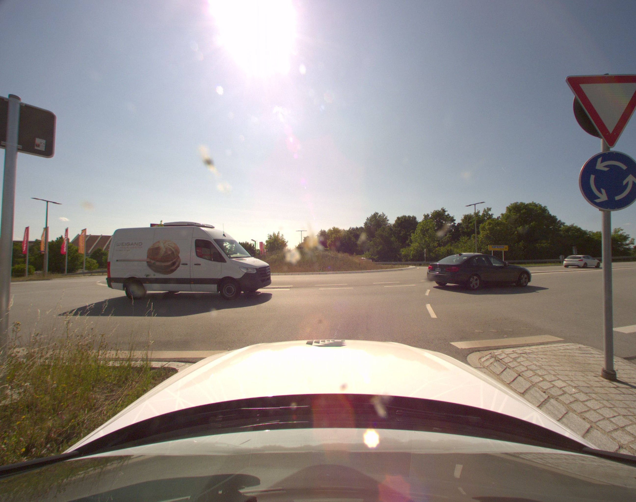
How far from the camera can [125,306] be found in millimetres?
7283

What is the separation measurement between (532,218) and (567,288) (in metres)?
55.0

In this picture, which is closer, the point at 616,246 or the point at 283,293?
the point at 283,293

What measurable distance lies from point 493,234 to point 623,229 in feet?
85.4

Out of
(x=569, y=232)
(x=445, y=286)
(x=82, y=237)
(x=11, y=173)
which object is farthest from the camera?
(x=569, y=232)

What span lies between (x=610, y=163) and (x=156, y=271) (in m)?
10.7

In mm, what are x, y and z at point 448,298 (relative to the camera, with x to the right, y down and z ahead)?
(4029, 1534, 7597)

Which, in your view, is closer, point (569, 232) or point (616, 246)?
point (616, 246)

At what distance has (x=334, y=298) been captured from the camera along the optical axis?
783 centimetres

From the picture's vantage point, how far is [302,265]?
944 inches

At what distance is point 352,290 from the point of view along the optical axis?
954 cm

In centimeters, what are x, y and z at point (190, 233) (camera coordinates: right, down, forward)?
(-464, -56, 834)

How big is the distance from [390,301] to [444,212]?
213 feet

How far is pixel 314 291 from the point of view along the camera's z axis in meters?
9.36

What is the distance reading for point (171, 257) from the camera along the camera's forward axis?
833cm

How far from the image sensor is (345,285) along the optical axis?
36.8 feet

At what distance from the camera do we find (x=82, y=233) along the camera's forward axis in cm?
3899

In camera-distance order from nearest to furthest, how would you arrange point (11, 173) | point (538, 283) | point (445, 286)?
point (11, 173)
point (445, 286)
point (538, 283)

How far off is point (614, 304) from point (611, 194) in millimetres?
6707

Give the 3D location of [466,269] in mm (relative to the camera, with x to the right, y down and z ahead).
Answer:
(5699, 765, 9423)

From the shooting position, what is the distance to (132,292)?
856cm

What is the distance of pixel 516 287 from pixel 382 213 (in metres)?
66.1

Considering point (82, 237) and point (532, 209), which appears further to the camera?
point (532, 209)
